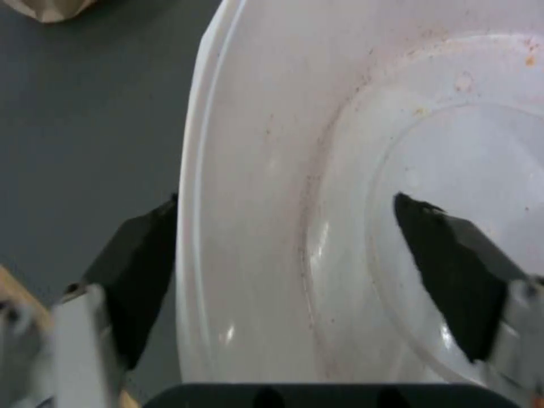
What distance is there between pixel column 110, row 290 and pixel column 56, row 165? Measure in centimeters. Leave out the unit. 16.8
Which of pixel column 118, row 220 and pixel column 32, row 101 is at the front, depth-wise? pixel column 118, row 220
Given pixel column 133, row 99 and pixel column 97, row 224, return the one farther from the camera. pixel column 133, row 99
Given pixel column 56, row 165 and pixel column 369, row 64, return the one closer to the camera. pixel column 369, row 64
Please report the distance between the lens and pixel column 110, row 290. Measure in centimeters. Leave out the unit. 7.6
Measure how far pixel column 97, row 224 and pixel column 118, row 220 are from each other. Measure in centimeters. Leave out the unit. 1.3
